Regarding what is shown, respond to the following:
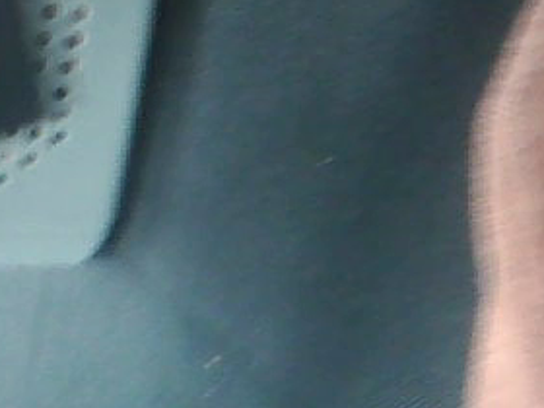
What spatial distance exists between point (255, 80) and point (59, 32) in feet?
0.266

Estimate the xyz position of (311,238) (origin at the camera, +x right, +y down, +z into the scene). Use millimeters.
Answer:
(12, 10, 284)

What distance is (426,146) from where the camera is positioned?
245 millimetres

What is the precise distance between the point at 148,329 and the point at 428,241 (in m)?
0.155

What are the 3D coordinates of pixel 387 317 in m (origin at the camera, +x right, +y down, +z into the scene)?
(0.030, 0.030, 0.254)

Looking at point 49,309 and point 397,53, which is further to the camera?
point 49,309

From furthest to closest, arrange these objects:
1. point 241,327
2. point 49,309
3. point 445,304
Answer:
1. point 49,309
2. point 241,327
3. point 445,304

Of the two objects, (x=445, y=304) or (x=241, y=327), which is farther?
(x=241, y=327)

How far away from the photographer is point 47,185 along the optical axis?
0.370 meters

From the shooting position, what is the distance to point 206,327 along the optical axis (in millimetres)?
332

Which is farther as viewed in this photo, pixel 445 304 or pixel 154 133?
pixel 154 133

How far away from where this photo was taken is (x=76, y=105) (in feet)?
1.195

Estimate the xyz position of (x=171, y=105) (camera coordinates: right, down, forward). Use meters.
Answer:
(-0.036, -0.035, 0.361)

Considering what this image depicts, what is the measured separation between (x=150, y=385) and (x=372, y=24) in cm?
16.8

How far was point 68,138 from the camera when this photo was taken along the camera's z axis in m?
0.367

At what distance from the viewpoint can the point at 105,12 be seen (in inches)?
14.10

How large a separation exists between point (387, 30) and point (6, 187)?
6.57 inches

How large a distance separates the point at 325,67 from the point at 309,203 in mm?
39

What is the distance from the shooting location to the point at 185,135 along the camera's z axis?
0.352 meters

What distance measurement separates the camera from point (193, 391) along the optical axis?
337mm

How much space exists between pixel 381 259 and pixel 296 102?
0.063m

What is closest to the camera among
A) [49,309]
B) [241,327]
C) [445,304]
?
[445,304]

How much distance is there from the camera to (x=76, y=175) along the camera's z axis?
374mm
